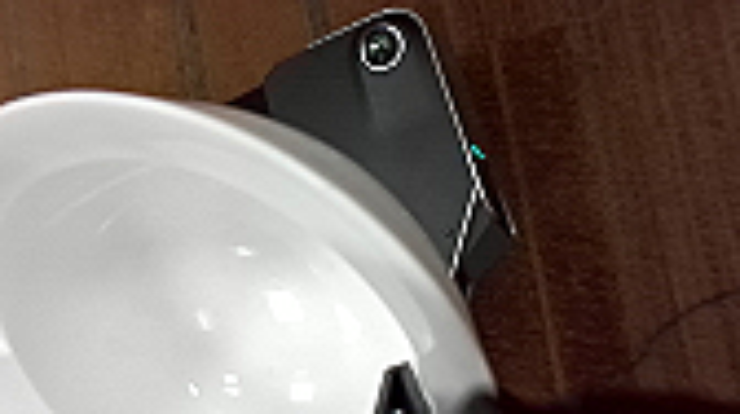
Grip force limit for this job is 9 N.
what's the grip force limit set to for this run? The grip force limit is 9 N.
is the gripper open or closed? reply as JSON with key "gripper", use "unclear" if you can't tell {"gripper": "unclear"}
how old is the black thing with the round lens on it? can't tell from a photo
Compare the depth of the pale bowl at pixel 196,275 and the surface at 649,213; which is closer to the camera? the pale bowl at pixel 196,275
Depth estimate for the surface at 464,292, please. Report lengths in cm. 49.7 centimetres
Please tell me the depth of the surface at 579,116 as seen from the camera. Report lengths in cm. 63.9 centimetres
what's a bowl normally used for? holding or serving food
